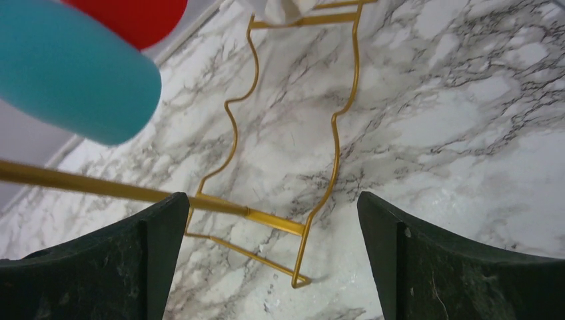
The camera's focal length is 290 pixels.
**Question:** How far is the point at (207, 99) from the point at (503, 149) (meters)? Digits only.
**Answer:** 0.38

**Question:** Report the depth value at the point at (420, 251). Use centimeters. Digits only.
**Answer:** 8

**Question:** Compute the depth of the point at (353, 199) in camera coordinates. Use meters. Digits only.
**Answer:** 0.31

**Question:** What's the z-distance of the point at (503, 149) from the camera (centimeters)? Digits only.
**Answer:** 25

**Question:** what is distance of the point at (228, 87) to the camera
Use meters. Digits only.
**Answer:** 0.44

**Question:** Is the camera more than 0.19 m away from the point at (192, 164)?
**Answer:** yes

